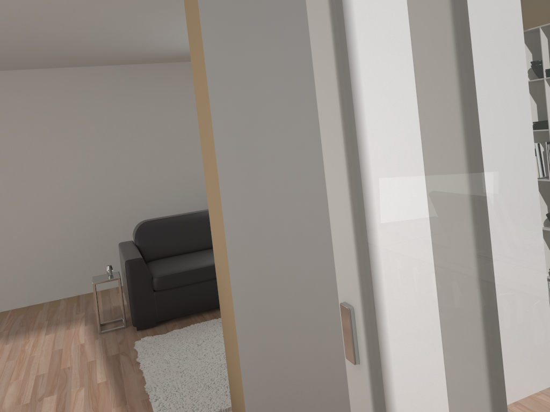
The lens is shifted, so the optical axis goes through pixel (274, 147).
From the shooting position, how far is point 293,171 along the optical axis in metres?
2.11

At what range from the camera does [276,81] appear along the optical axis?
2.09 meters

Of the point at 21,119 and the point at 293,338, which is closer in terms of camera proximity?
the point at 293,338

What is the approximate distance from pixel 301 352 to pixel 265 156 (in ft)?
2.94

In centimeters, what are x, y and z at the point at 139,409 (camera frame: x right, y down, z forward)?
(-84, 162, 293)

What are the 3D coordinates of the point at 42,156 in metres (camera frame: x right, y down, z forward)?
(-2.63, 0.10, 5.34)

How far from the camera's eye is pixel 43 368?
3.65 metres

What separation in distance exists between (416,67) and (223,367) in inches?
116

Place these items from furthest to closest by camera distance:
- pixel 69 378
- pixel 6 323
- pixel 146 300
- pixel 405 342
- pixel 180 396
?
1. pixel 6 323
2. pixel 146 300
3. pixel 69 378
4. pixel 180 396
5. pixel 405 342

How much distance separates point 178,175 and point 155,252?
4.41 feet

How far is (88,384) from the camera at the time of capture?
3.31m

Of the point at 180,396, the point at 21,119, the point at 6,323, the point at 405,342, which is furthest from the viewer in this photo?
the point at 21,119

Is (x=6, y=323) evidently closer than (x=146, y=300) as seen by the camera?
No

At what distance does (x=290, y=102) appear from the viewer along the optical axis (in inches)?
83.1

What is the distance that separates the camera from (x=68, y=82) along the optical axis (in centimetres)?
545

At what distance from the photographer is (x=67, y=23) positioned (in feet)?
12.0

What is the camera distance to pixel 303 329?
2.12m

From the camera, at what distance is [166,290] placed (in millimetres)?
4240

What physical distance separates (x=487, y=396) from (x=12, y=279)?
18.2 feet

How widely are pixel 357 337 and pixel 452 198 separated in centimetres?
55

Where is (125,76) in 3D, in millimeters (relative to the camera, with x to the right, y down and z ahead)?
(-1792, -850, 5684)

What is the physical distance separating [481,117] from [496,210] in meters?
0.16

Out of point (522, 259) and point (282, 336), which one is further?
point (282, 336)
